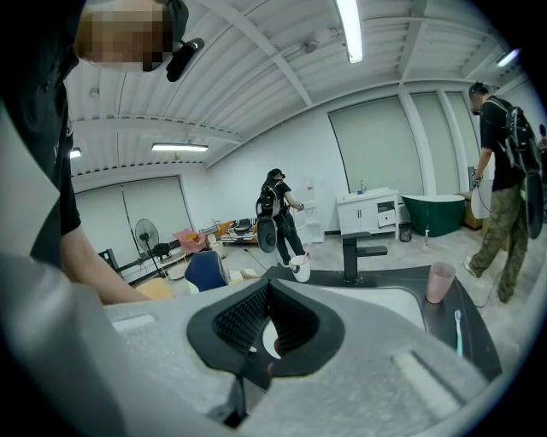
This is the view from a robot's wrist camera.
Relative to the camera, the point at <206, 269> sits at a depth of 93.0 cm.
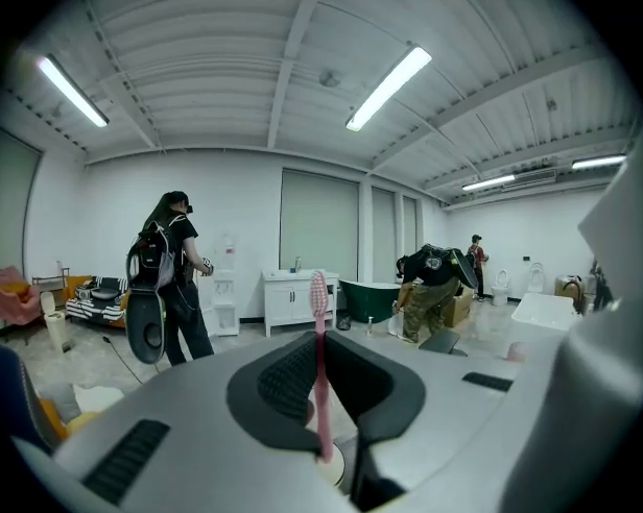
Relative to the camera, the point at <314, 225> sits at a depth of 269.6 cm.
